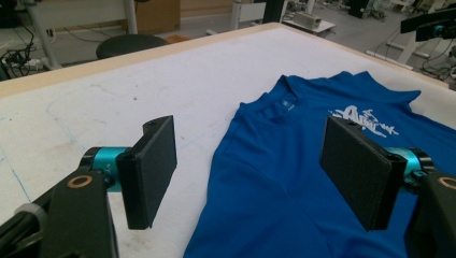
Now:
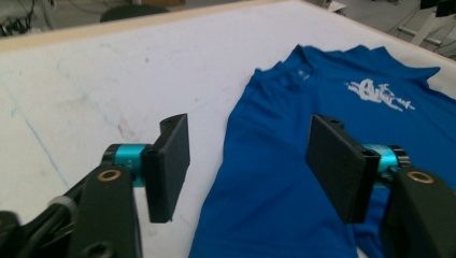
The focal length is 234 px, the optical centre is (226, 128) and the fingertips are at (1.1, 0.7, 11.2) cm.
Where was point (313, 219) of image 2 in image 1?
out of view
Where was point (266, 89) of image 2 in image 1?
[250, 123]
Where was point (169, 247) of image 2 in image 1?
out of view
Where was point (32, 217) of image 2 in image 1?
out of view
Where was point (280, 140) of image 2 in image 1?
[263, 177]
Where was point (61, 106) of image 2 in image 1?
[49, 153]
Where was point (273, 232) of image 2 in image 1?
out of view
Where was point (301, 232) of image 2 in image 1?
out of view
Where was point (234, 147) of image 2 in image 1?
[219, 187]
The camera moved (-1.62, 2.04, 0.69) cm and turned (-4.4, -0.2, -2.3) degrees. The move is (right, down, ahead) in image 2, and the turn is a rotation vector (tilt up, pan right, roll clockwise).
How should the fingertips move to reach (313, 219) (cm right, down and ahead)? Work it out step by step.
Same point in image 1: out of view, so can't triangulate
Estimated depth ≈ 17.6 cm
Right of the camera ≈ 6.6 cm
Down from the camera ≈ 7.0 cm
Offset = (right, down, depth) - fingertips = (6.6, 7.0, 17.6) - (1.1, 0.7, 11.2) = (5.5, 6.3, 6.4) cm
If I closed now, would that point be between the fingertips? no
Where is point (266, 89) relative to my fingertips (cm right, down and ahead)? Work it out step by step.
Same point in image 1: (250, 123)
Lens distortion: small
Corrected for the turn = (250, 123) rotated by (4.4, 0.2, 2.3) degrees = (251, 106)
Parallax in y = 106 - 89 = 17 px
Pixels from centre = 106 - 128 = -22 px
Depth = (focal length * move down - pixels from centre * move ahead) / parallax = (234 * 2.04 - (-22) * 0.69) / 17 = (477.36 - (-15.18)) / 17 = 492.54 / 17 = 29.0 cm
Right of the camera = (x - centre x) * depth / focal length = (266 - 226) * 29.0 / 234 = 5.0 cm
Down from the camera = (y - centre y) * depth / focal length = (89 - 128) * 29.0 / 234 = -4.8 cm
Offset = (right, down, depth) - fingertips = (5.0, -4.8, 29.0) - (1.1, 0.7, 11.2) = (3.9, -5.5, 17.8) cm
If I closed now, would that point be between the fingertips? no
